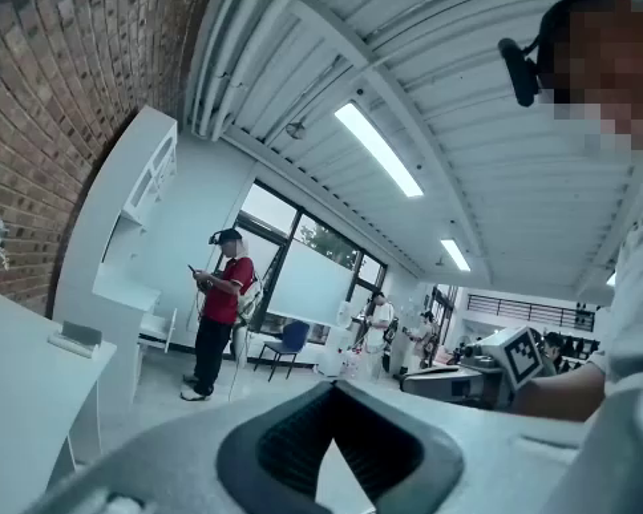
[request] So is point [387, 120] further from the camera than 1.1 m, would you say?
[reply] Yes.
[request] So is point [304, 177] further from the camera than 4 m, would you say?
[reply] No.
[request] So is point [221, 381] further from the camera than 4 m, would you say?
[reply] No.
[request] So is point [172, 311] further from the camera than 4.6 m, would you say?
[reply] No.
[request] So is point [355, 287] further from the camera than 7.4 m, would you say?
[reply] No.
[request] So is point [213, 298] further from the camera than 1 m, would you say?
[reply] Yes.
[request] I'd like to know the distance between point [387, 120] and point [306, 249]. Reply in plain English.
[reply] roughly 2.3 m
